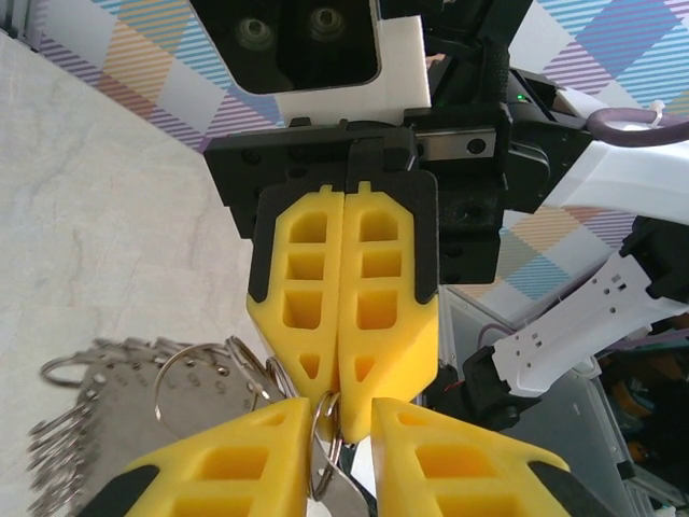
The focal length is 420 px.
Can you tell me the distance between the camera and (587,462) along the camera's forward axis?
2.480 ft

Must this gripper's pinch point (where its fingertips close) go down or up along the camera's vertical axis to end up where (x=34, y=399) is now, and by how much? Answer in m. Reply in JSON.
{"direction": "down", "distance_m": 0.077}

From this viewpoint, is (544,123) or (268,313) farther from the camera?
(544,123)

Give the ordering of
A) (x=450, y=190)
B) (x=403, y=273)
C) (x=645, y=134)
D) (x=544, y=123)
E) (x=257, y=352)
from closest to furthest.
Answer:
(x=403, y=273), (x=450, y=190), (x=544, y=123), (x=645, y=134), (x=257, y=352)

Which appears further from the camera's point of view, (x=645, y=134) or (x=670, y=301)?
(x=670, y=301)

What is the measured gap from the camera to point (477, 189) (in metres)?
0.147

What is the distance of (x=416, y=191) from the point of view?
118 millimetres

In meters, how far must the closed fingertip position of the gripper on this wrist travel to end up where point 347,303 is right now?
0.028

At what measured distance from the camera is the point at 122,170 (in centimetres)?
53.3

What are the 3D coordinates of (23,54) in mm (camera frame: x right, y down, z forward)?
(-419, -273, 556)

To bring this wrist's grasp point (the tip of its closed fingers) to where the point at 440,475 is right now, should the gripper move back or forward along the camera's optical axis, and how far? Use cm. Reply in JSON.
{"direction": "back", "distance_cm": 1.9}

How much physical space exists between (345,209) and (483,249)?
0.066 metres

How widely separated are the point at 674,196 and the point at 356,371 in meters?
0.276

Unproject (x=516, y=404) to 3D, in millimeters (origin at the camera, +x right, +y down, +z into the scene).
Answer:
(210, 170, 495)

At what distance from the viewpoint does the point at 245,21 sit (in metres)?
0.102

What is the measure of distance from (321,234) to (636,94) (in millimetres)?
675

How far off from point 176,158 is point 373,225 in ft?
1.844

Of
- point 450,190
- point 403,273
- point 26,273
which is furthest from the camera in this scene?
point 26,273

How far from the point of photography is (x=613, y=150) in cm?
23.1

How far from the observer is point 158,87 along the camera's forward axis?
65.9 cm

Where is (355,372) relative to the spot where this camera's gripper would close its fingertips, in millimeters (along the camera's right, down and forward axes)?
(3, -8, 8)

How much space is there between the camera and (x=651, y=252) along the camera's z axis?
0.369 m

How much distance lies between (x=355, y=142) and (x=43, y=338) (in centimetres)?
37.1

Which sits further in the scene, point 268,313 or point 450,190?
point 450,190

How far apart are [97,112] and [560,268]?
817 millimetres

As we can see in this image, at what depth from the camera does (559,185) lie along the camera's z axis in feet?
0.785

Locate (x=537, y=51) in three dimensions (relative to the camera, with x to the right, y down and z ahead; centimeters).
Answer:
(27.2, -28.5, 57.1)
